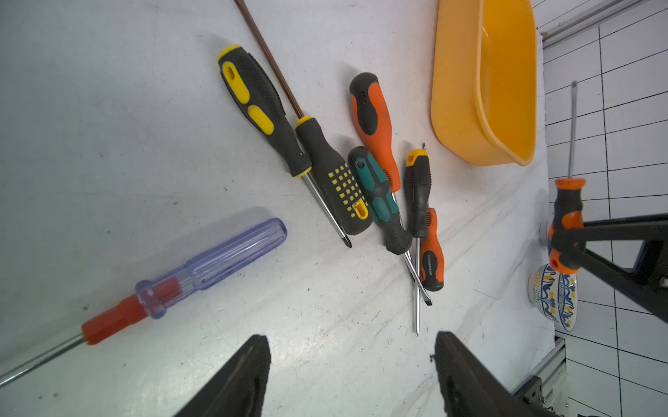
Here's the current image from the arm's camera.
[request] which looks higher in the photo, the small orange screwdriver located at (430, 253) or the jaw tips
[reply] the small orange screwdriver located at (430, 253)
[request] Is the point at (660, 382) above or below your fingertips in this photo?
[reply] below
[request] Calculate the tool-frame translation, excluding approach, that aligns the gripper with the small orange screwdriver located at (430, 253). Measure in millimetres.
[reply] right by 92 millimetres and down by 62 millimetres
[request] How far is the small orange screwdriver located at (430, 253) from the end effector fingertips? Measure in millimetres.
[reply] 177 millimetres
